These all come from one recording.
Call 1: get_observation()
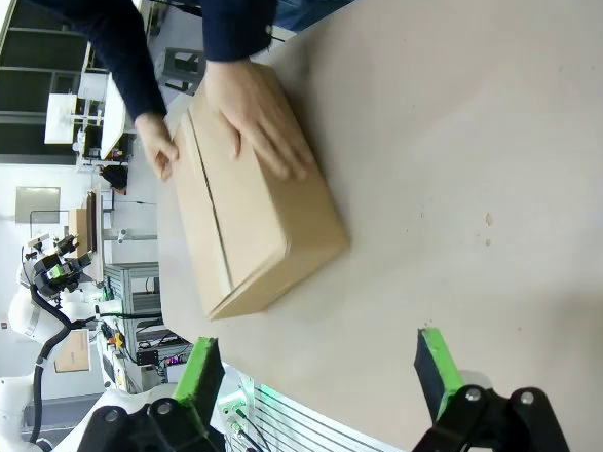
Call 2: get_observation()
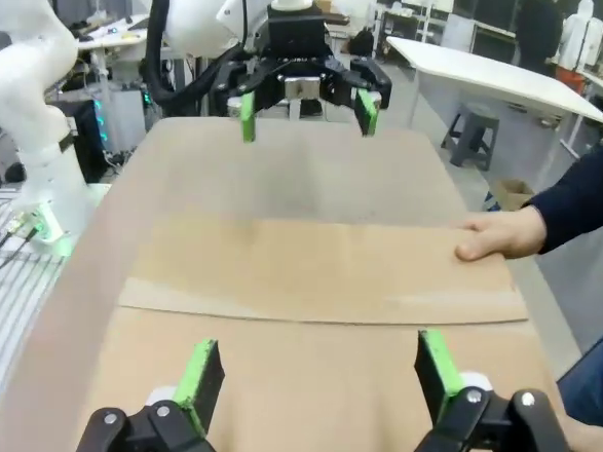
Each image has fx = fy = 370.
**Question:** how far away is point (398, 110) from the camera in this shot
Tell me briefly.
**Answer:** Depth: 3184 millimetres.

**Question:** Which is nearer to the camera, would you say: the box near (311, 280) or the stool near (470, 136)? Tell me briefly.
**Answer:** Closer: the box

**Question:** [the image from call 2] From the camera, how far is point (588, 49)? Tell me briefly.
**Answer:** 3047 millimetres.

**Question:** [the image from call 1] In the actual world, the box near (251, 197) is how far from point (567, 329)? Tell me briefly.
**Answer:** 385 millimetres

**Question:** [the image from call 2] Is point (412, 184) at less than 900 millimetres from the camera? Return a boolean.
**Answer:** true

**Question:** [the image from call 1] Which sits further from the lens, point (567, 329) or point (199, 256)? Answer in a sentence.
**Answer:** Point (199, 256) sits farther back.

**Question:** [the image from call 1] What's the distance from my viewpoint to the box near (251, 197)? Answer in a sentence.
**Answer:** It's about 465 millimetres away.

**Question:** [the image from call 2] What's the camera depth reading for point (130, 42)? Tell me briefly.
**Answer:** Close to 1673 millimetres.

